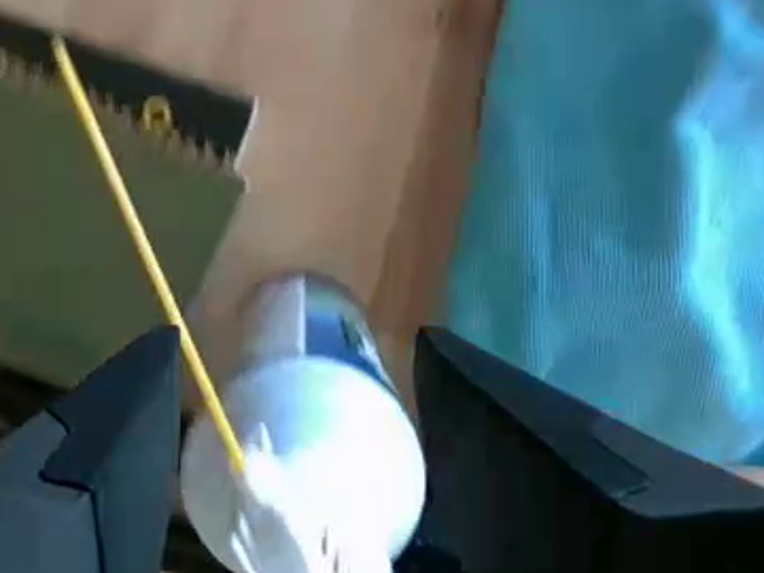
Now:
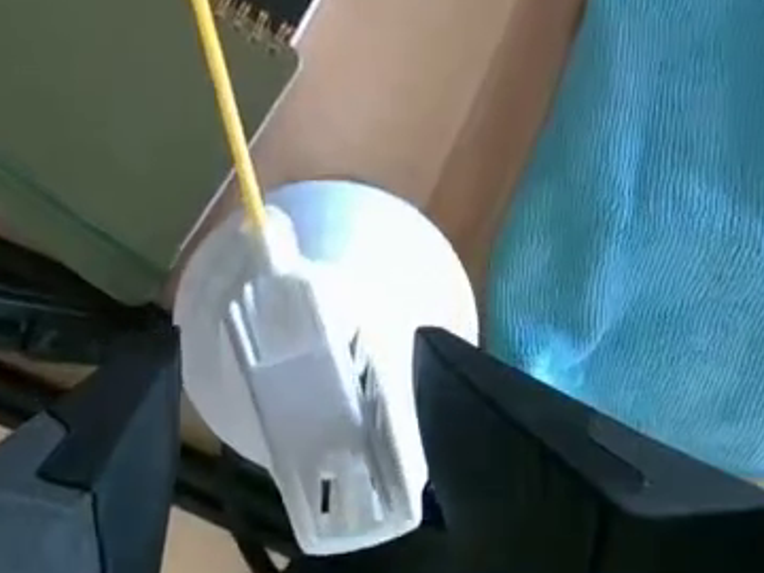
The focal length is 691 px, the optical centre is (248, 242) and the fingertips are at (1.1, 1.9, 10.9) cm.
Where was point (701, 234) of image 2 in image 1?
[611, 278]
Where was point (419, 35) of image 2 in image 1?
[347, 136]
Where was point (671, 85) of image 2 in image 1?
[566, 157]
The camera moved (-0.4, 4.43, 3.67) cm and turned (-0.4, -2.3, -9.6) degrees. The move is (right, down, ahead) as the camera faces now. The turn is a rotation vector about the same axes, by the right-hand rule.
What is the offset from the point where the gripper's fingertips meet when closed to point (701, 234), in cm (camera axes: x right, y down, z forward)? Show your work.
In image 1: (611, 278)
Lens distortion: small
Corrected for the turn = (611, 278) rotated by (0.4, 2.3, 9.6) degrees = (636, 338)
Parallax in y = 338 - 234 = 104 px
Pixels from centre = 338 - 242 = 96 px
Depth = (focal length * move down - pixels from centre * move ahead) / parallax = (691 * 4.43 - 96 * 3.67) / 104 = (3061.13 - 352.32) / 104 = 2708.81 / 104 = 26.0 cm
Right of the camera ~ 17.2 cm
Down from the camera ~ -0.3 cm
Offset = (right, down, depth) - fingertips = (17.2, -0.3, 26.0) - (1.1, 1.9, 10.9) = (16.1, -2.2, 15.1) cm
Would the fingertips close on that exact spot? no
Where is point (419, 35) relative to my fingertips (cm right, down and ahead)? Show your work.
In image 1: (347, 136)
Lens distortion: small
Corrected for the turn = (347, 136) rotated by (0.4, 2.3, 9.6) degrees = (392, 151)
Parallax in y = 151 - 35 = 116 px
Pixels from centre = 151 - 242 = -91 px
Depth = (focal length * move down - pixels from centre * move ahead) / parallax = (691 * 4.43 - (-91) * 3.67) / 116 = (3061.13 - (-333.97)) / 116 = 3395.1 / 116 = 29.3 cm
Right of the camera = (x - centre x) * depth / focal length = (419 - 248) * 29.3 / 691 = 7.3 cm
Down from the camera = (y - centre y) * depth / focal length = (35 - 242) * 29.3 / 691 = -8.8 cm
Offset = (right, down, depth) - fingertips = (7.3, -8.8, 29.3) - (1.1, 1.9, 10.9) = (6.2, -10.7, 18.4) cm
Would the fingertips close on that exact spot? no
